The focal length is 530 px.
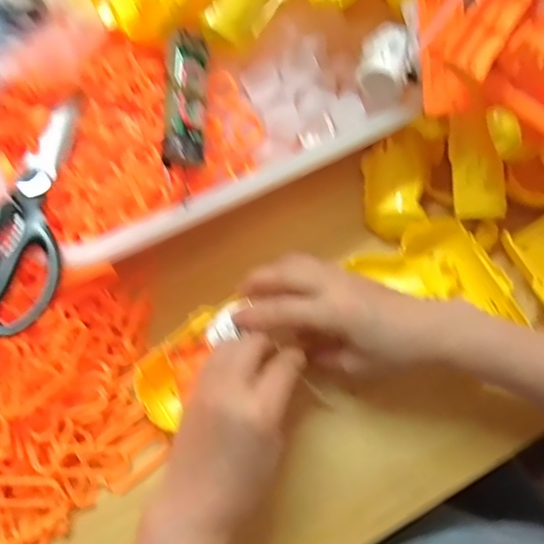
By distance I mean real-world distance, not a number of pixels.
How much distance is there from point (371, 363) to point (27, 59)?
33.6 cm

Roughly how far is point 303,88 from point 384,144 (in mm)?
105

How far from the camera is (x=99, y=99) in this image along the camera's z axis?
40.7cm

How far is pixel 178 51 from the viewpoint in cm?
39.2

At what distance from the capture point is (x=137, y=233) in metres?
0.395

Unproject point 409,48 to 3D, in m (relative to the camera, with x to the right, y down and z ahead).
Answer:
(0.112, -0.183, 0.427)

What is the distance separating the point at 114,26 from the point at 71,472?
13.39 inches

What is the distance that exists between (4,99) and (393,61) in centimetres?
30.3

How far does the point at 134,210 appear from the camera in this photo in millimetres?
389

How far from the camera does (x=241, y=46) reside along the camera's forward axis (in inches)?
16.49

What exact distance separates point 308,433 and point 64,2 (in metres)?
0.374

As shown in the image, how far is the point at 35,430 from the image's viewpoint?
37.8 cm

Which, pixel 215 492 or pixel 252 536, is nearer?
pixel 215 492

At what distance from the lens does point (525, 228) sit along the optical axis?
0.487 meters

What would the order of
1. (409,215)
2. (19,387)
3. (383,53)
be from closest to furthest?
(19,387) → (383,53) → (409,215)

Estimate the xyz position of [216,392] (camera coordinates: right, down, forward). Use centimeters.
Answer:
(-3.6, 7.6, 33.6)

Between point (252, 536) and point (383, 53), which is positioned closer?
point (252, 536)

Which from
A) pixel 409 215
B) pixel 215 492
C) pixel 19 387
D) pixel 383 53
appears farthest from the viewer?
pixel 409 215

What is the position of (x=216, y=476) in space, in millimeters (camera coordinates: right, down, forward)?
(-35, 126, 329)

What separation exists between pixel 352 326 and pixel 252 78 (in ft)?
0.719

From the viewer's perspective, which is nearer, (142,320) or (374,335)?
(374,335)

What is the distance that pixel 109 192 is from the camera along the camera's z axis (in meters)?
0.400

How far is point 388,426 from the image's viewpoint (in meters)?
0.429
